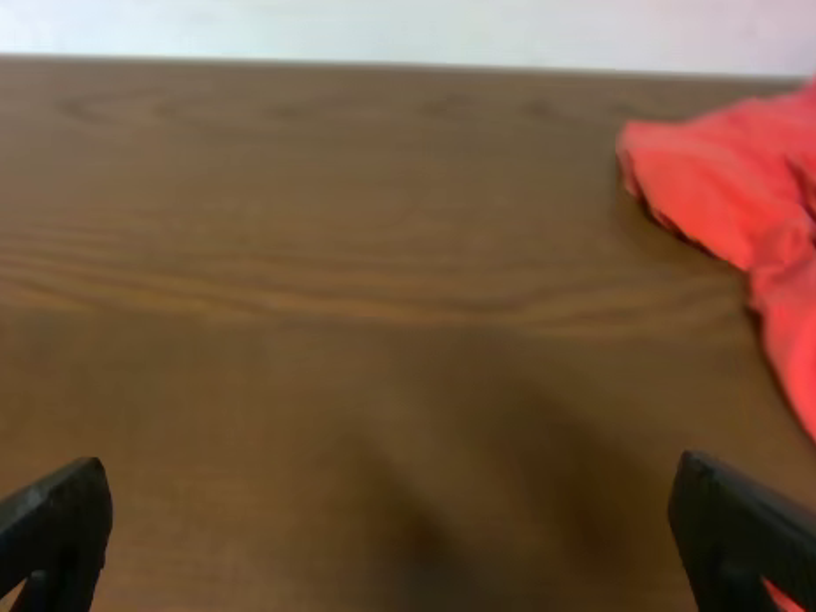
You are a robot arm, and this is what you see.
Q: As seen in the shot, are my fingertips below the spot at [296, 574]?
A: No
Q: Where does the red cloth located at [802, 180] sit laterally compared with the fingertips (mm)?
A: Right: 295 mm
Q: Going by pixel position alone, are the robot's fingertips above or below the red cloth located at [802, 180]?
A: Below
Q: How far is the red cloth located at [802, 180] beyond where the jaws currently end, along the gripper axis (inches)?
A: Roughly 13.0 in
